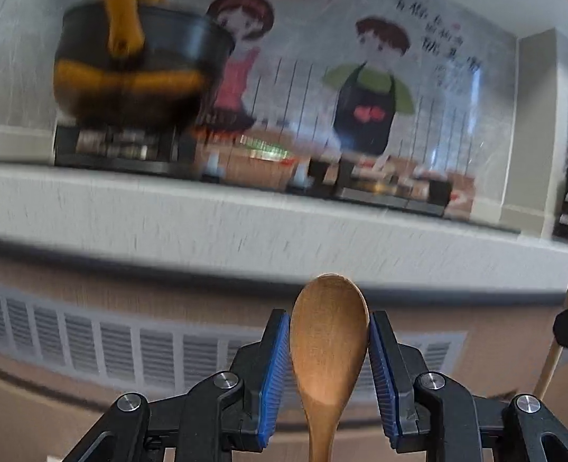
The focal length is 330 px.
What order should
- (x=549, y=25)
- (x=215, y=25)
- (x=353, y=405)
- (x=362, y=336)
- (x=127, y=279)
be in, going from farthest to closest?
(x=549, y=25)
(x=215, y=25)
(x=353, y=405)
(x=127, y=279)
(x=362, y=336)

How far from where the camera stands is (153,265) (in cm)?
21.1

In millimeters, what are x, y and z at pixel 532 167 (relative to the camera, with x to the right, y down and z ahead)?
(756, -200, 770)

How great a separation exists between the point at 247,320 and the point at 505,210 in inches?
38.65

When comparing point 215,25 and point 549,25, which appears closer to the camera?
point 215,25

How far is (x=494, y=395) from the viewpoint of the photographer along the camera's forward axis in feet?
1.049

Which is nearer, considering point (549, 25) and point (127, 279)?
point (127, 279)

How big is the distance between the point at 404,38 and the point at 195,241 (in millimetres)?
872

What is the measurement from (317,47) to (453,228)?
69.6cm

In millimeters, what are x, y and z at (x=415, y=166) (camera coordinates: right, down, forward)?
(363, -182, 840)

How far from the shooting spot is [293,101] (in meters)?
0.769

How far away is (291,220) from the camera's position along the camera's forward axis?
21.7 cm

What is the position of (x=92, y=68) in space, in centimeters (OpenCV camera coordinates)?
(-25.7, -20.6, 33.1)

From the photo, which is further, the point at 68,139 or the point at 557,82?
the point at 557,82

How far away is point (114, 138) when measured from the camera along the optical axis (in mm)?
442

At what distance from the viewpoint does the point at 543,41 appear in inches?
26.32

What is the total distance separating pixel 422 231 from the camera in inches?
9.08

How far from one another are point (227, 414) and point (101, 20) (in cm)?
44.7

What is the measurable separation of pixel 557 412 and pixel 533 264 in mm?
424

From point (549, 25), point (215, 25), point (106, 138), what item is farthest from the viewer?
point (549, 25)

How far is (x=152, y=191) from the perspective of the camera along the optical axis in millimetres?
201

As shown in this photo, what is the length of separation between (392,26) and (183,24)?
2.175ft

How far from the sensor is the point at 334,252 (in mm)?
225
